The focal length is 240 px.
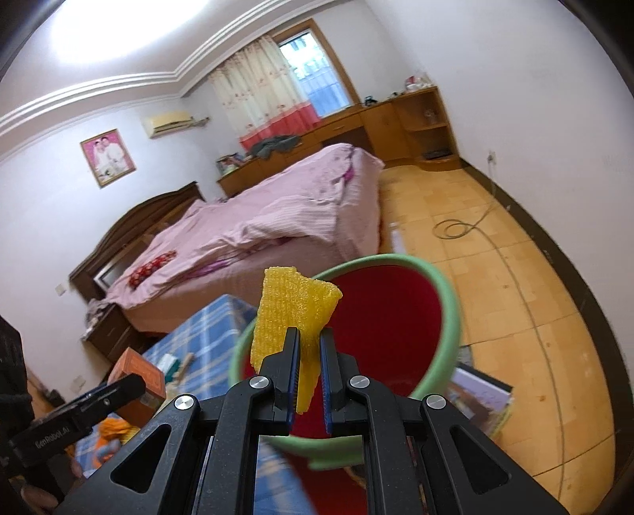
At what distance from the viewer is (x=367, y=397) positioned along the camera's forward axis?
0.07m

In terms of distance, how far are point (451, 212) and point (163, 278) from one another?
1811 mm

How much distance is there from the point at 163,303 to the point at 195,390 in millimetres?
1170

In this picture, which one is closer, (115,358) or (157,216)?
(115,358)

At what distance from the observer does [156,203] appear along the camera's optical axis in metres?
2.34

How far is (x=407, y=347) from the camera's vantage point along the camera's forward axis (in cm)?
33.9

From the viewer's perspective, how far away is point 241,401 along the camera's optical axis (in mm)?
69

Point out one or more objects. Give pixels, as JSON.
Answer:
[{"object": "yellow foam net", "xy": [293, 317]}, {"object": "cable", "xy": [456, 228]}]

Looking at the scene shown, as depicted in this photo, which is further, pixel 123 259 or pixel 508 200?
pixel 123 259

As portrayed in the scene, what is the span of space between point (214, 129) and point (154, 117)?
115.9 centimetres

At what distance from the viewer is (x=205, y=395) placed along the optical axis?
0.896ft

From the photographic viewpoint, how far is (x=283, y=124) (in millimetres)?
2963

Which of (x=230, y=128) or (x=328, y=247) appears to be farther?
(x=230, y=128)

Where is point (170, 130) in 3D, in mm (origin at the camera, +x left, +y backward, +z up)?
(1963, -2568, 1958)

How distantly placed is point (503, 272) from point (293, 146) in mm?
2802

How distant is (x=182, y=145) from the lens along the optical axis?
283.4 cm

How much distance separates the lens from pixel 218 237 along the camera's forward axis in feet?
3.38

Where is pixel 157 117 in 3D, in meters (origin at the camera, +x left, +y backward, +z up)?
(2.035, -2.279, 2.030)
